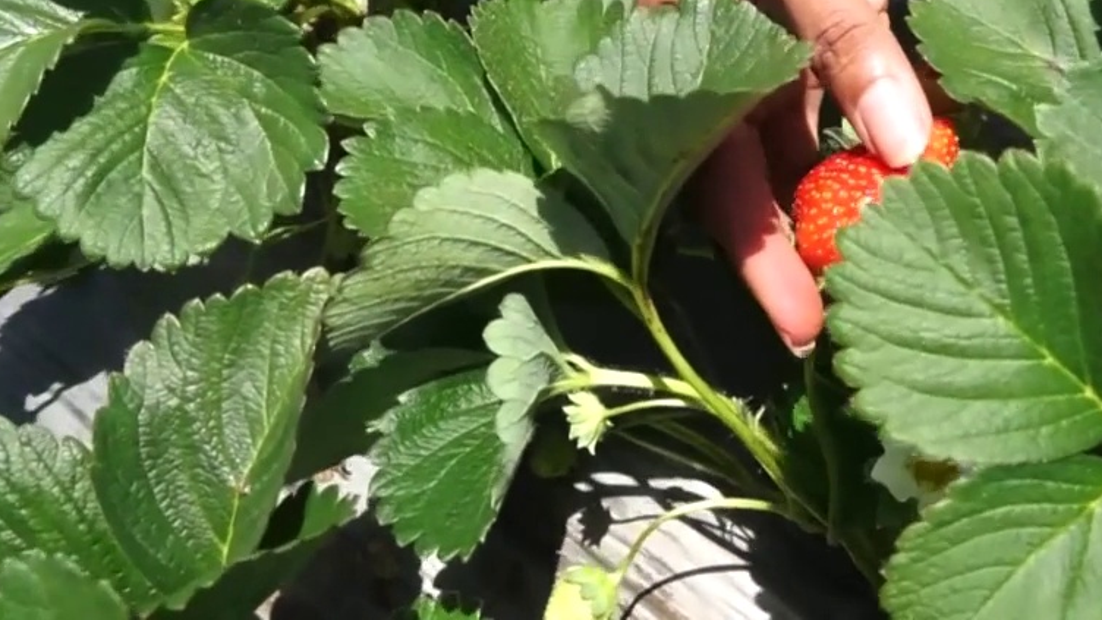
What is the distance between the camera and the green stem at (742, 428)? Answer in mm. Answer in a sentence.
In this image, the depth of the green stem at (742, 428) is roughly 476 mm.
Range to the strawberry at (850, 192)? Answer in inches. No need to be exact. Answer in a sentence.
The strawberry at (850, 192) sits 18 in from the camera.
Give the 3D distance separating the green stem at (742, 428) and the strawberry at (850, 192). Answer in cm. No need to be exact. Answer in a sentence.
In the real scene, the green stem at (742, 428) and the strawberry at (850, 192) are separated by 7 cm, point to point.
